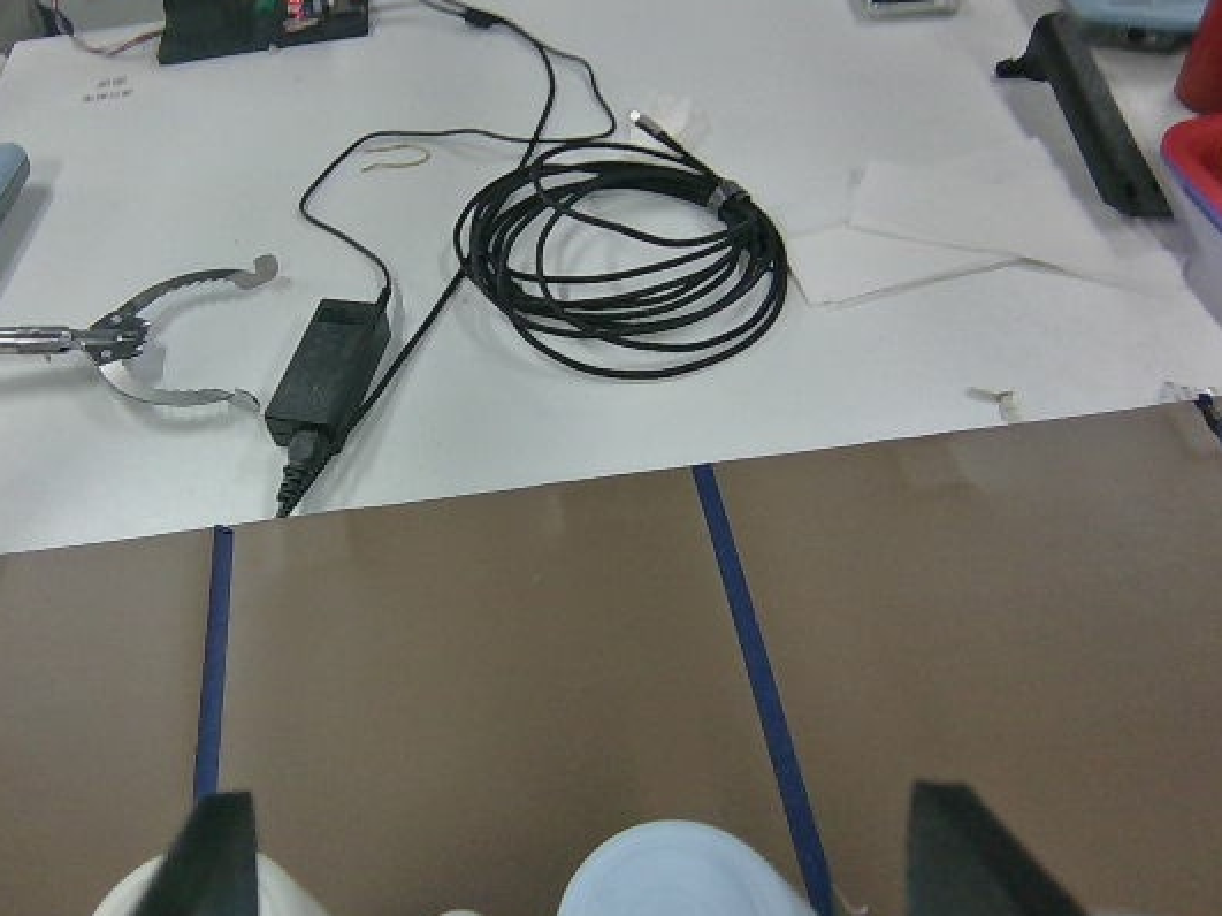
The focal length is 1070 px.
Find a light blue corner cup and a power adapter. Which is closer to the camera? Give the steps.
Light blue corner cup: at (673, 896), depth ≈ 26.7 cm
Power adapter: at (316, 401), depth ≈ 64.3 cm
Depths: 26.7 < 64.3
Answer: light blue corner cup
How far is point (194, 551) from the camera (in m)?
0.52
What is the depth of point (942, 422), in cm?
61.6
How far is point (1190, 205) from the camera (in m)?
0.68
